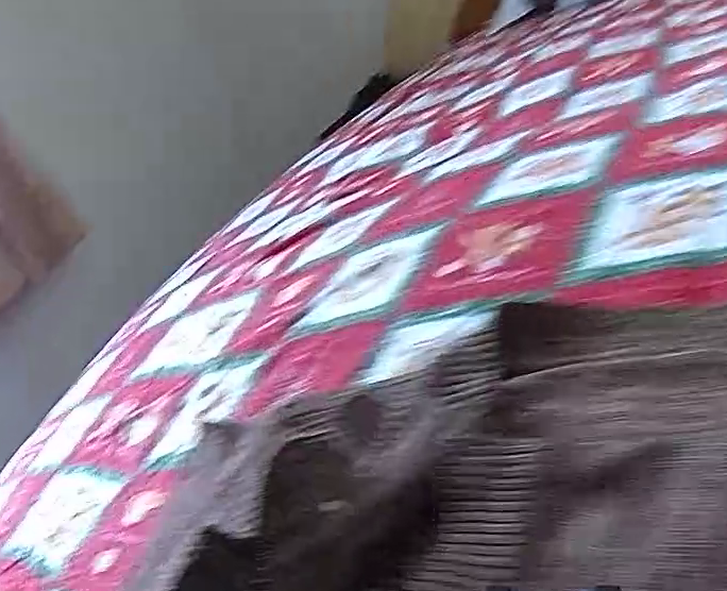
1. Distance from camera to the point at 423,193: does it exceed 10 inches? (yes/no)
Yes.
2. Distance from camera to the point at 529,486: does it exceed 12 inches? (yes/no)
No.
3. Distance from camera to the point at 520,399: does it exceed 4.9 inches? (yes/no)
Yes.
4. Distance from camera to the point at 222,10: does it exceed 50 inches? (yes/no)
Yes.
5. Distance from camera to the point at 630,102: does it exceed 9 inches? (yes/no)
Yes.
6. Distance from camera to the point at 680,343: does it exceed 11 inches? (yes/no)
No.
